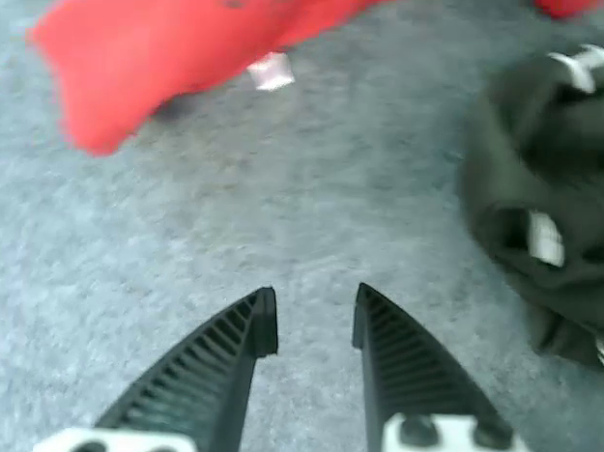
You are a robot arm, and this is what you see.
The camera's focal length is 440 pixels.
### Can you tell if point (245, 289) is more than 10 centimeters away from the camera?
yes

### i need the depth for point (419, 146)
Tell me briefly.
The z-distance from the camera to point (419, 146) is 21.0 centimeters.

### I want to know how far point (419, 146) is from point (469, 65). Tell me briefly.
The 3D distance between point (419, 146) and point (469, 65) comes to 4.2 centimeters.

### Pick the nearer of point (245, 359) and point (469, 65). Tell me briefly.
Between point (245, 359) and point (469, 65), the one more in the foreground is point (245, 359).

### Estimate the real-world distance between point (249, 223) and point (245, 289). Tell me briefly.
Measured in 3D, the distance from point (249, 223) to point (245, 289) is 3.5 centimeters.

### What's the spatial distance between point (245, 359) and point (244, 269)? Tell me briefly.
distance from point (245, 359) to point (244, 269) is roughly 11.9 centimeters

